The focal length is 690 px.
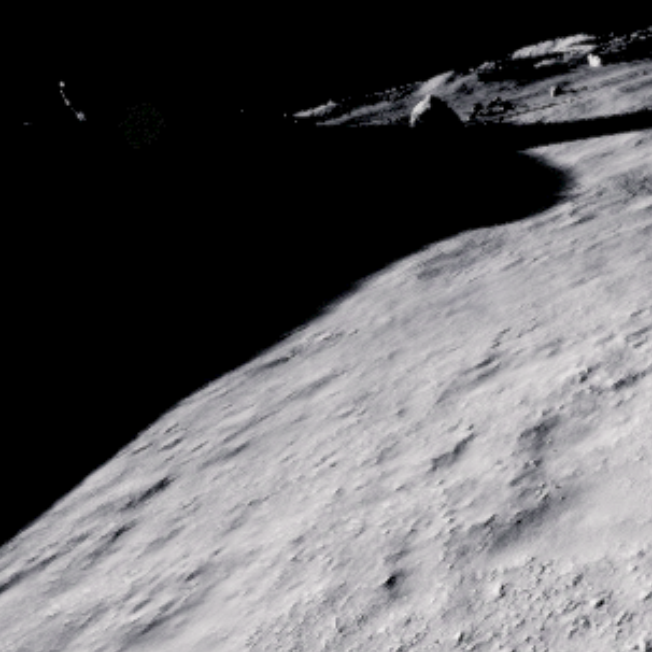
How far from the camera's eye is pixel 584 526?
691cm

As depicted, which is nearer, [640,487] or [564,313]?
[640,487]

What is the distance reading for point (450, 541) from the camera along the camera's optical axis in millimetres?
7527

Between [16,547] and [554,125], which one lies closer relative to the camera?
[16,547]

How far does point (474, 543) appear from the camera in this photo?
24.1ft

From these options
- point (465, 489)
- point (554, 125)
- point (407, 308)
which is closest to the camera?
point (465, 489)

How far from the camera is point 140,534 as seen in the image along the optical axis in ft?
34.6

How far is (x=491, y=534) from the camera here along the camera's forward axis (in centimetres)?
737

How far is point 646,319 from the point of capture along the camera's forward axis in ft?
35.8

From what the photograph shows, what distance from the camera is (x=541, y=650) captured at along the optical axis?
576 centimetres

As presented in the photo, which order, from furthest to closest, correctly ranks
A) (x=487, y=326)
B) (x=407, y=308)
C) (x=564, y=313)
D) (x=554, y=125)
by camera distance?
1. (x=554, y=125)
2. (x=407, y=308)
3. (x=487, y=326)
4. (x=564, y=313)

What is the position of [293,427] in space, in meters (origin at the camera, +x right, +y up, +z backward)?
(-0.58, -1.61, -12.20)

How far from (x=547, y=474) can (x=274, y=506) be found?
369cm

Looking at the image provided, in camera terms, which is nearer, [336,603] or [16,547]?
[336,603]

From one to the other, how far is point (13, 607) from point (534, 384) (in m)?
7.74

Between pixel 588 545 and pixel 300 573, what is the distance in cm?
304

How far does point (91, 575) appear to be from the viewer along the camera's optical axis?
9955 mm

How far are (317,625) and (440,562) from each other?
130 centimetres

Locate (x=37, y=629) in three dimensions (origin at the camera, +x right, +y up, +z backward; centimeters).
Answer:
(-359, -364, -918)

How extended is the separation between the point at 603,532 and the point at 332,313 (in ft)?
41.1

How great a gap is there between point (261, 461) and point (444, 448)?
10.6 ft

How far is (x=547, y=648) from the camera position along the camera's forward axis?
5747mm

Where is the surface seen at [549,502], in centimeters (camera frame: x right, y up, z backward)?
(221, -167, -749)
